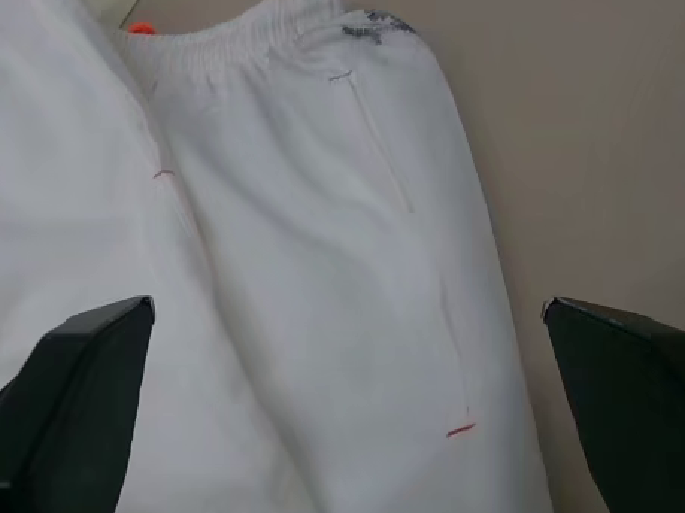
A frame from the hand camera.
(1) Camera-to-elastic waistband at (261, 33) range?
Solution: approx. 0.254 metres
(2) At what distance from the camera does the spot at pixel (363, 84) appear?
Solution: approx. 0.222 metres
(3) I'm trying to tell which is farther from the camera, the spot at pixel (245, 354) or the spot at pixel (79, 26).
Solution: the spot at pixel (79, 26)
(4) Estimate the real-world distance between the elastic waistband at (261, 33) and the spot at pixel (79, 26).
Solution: approx. 0.077 metres
